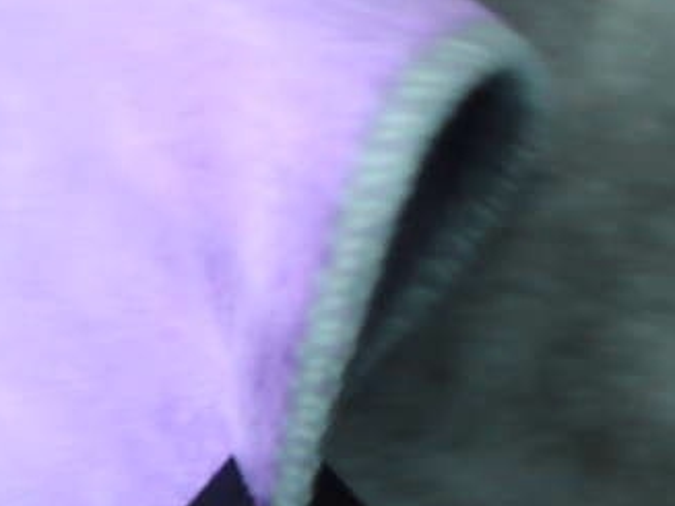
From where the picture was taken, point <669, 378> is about 10 cm away.
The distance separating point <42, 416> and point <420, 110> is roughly 10 cm.
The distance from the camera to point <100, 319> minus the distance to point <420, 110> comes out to 6 cm.
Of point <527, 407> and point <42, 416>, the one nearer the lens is point <527, 407>.
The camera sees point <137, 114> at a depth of 13 cm.
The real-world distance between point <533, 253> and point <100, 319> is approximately 8 cm.
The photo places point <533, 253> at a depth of 11 cm.
